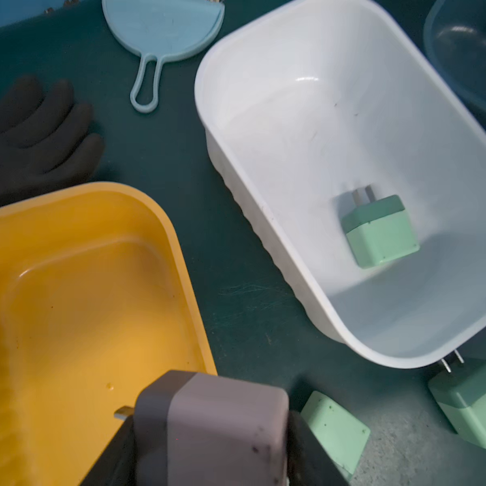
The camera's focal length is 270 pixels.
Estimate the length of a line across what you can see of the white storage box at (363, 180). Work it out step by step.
Physical size ~ 24.3 cm
Edge pixels: (244, 27), (479, 330)
Size in the image = sqrt((479 - 244)**2 + (330 - 27)**2) = 383 px
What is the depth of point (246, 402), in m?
0.07
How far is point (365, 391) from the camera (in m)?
0.21
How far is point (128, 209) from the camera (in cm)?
19.1
